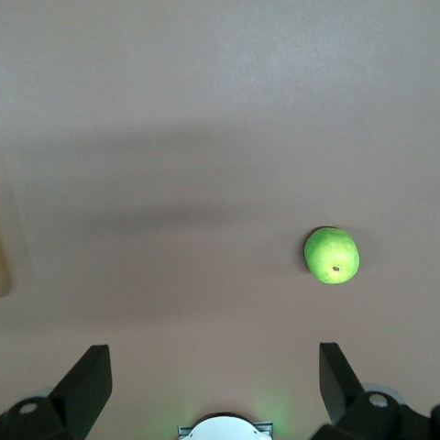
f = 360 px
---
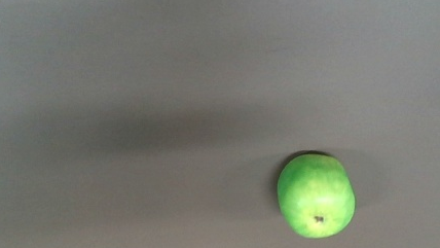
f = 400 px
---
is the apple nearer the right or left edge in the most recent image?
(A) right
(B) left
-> (A) right
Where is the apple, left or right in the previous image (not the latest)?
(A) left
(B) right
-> (B) right
